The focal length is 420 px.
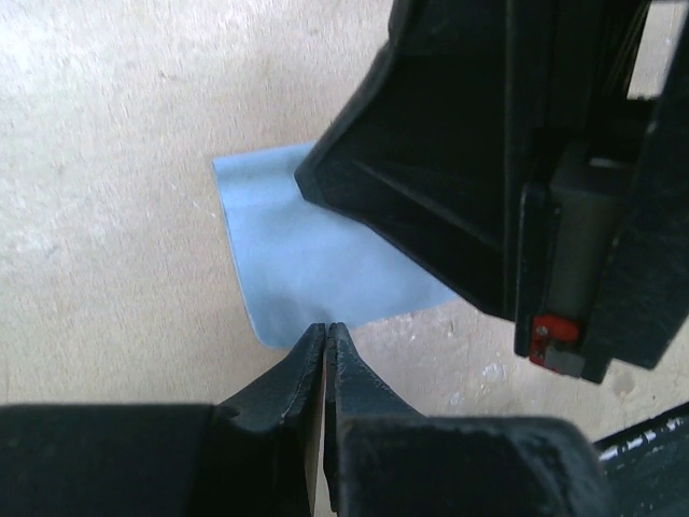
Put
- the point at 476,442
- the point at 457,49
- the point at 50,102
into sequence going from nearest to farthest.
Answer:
1. the point at 476,442
2. the point at 457,49
3. the point at 50,102

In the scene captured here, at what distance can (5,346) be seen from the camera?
0.410 feet

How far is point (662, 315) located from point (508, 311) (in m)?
0.036

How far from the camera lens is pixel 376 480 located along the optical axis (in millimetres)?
29

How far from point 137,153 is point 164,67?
0.028 meters

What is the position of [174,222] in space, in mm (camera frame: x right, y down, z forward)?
(-57, -13, 135)

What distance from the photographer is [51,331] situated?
0.128 meters

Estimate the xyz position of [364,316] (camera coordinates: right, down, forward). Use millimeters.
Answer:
(5, 20, 158)

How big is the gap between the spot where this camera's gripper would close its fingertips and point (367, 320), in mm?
18

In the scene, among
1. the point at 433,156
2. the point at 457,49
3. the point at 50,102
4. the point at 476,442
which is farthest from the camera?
the point at 50,102

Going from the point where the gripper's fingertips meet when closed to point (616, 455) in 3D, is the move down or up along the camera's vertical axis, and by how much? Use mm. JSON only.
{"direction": "down", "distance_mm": 69}

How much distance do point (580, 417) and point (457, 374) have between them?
7.4 cm

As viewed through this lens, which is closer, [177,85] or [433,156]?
[433,156]

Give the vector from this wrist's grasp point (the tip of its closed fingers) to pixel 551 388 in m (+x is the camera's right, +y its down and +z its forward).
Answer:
(0.100, 0.032, 0.040)

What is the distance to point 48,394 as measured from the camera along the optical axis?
0.130 metres

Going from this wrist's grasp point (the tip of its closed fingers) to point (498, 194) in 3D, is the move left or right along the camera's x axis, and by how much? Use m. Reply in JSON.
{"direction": "right", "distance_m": 0.038}

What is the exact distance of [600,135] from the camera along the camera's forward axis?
56 millimetres

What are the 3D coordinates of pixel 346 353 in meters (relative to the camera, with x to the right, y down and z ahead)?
(-0.001, 0.024, 0.109)

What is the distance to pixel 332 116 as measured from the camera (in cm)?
14.6

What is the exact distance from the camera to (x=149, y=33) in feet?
0.416

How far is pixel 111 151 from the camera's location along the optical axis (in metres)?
0.127

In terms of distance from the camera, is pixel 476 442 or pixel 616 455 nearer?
pixel 476 442

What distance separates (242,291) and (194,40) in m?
0.082

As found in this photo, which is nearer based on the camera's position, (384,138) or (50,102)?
(384,138)

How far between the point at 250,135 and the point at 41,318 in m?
0.086

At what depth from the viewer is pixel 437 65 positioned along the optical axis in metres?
0.071

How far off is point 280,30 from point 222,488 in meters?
0.141
